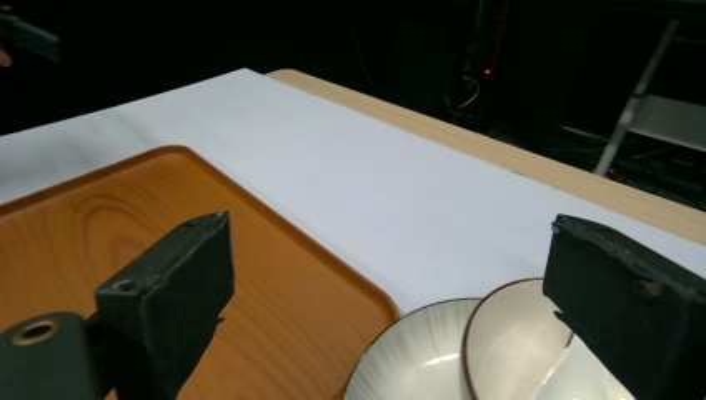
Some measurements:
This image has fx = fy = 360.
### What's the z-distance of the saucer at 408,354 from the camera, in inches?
8.7 in

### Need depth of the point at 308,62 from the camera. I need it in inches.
51.4 in

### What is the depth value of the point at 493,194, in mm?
382 mm

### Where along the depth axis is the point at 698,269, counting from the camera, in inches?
11.7 in

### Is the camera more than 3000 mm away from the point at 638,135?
No

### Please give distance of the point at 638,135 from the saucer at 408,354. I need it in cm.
191.2 cm

